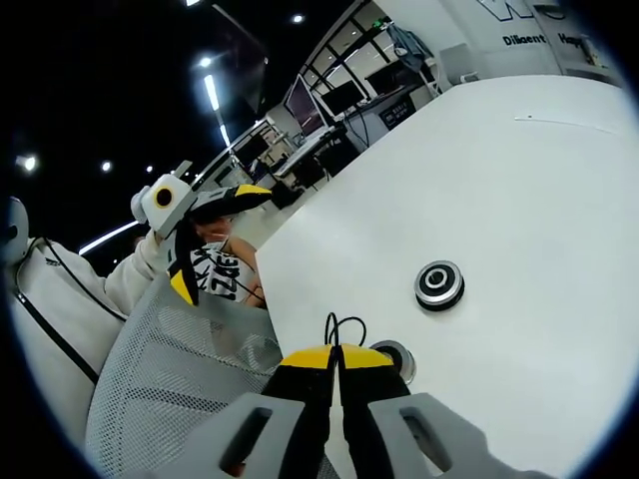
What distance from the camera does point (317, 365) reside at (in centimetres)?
7.9

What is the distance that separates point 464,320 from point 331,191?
458 millimetres

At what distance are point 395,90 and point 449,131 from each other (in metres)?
2.06

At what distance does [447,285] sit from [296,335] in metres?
0.18

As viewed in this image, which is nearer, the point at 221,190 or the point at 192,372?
the point at 192,372

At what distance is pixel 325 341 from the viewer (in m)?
0.20

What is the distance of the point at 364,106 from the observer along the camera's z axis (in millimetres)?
1992

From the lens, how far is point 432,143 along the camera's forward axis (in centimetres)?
37.6

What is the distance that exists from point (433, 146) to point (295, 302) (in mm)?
394

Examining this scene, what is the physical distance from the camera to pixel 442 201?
24.1cm

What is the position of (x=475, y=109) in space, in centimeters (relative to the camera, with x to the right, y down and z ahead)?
(38.4, -35.8, 36.8)

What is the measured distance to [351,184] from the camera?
18.98 inches

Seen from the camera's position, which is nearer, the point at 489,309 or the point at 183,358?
the point at 489,309

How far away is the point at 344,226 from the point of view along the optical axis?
0.36m

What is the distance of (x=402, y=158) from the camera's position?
41.0 centimetres

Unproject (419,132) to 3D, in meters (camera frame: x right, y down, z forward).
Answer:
(0.238, -0.298, 0.464)

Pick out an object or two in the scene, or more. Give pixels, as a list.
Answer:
- thin black rubber ring (331, 325)

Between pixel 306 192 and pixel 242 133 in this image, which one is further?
pixel 242 133
